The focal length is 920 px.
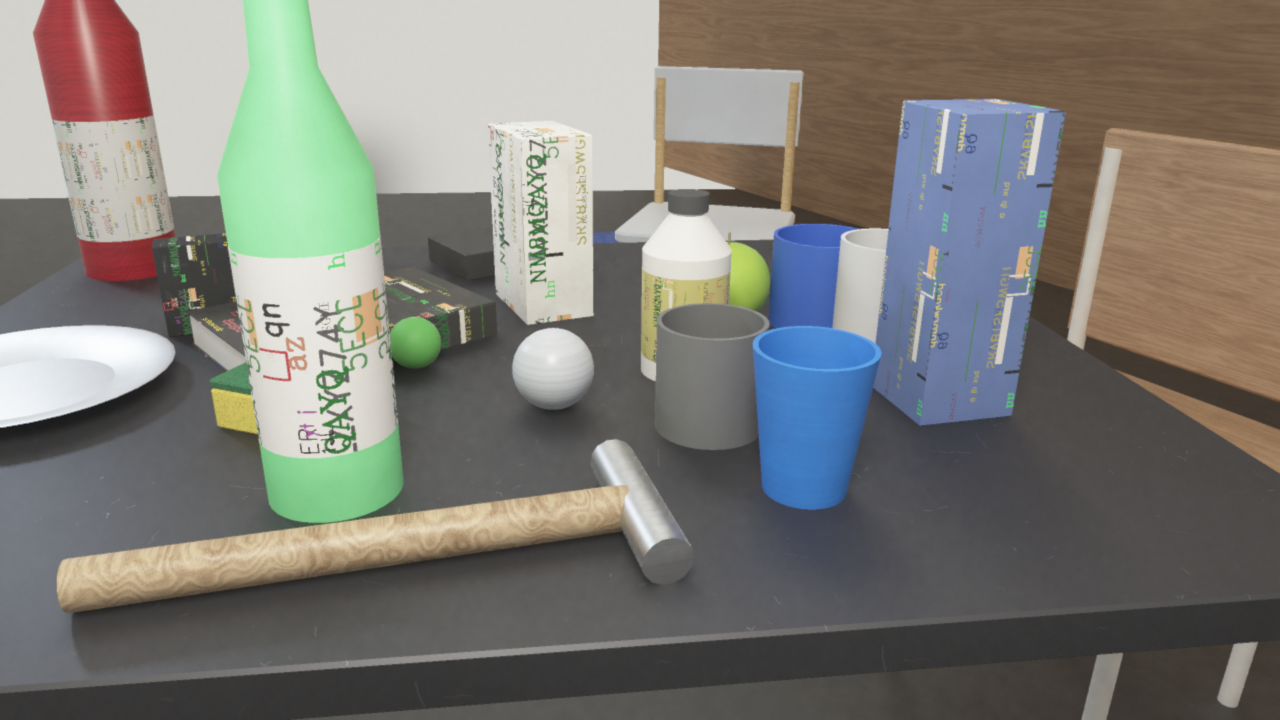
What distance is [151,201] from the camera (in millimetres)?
914

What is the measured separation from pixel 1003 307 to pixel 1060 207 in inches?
128.58

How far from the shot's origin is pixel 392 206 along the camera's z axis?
4.769m

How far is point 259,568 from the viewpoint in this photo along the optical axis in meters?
0.438

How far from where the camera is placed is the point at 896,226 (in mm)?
635

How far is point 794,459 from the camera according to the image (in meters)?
0.511

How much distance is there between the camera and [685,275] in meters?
0.655

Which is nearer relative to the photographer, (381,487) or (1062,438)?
(381,487)

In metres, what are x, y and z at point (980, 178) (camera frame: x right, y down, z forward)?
(0.211, -0.113, 0.569)

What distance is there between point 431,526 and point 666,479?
0.504ft

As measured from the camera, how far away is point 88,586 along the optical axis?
41.8cm

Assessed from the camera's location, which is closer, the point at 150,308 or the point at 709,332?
the point at 709,332

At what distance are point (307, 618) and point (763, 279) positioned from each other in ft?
1.596

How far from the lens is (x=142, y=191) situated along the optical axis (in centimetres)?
90.3

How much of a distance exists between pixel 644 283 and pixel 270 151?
12.05 inches

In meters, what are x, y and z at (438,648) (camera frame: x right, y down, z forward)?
(-0.090, 0.129, 0.409)

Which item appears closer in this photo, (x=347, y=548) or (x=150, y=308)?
(x=347, y=548)
